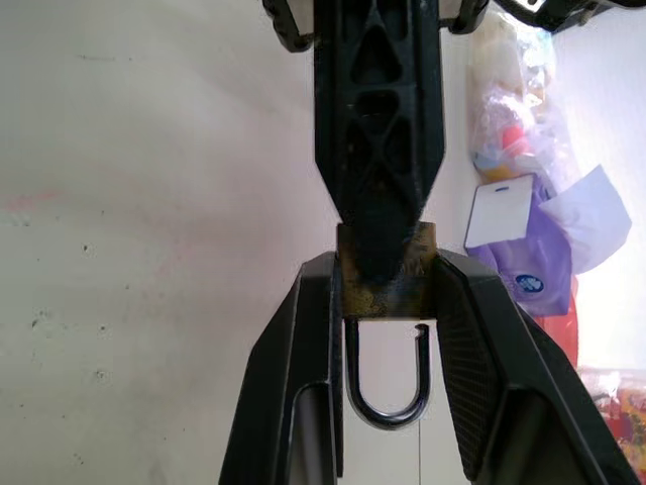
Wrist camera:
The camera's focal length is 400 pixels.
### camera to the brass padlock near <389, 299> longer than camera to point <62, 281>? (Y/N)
N

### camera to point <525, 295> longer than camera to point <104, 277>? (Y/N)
Y

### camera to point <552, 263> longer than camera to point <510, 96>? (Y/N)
N

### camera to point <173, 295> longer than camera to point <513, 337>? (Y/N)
Y

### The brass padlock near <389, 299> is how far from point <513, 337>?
1.2 inches

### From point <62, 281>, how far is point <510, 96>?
16.8 inches

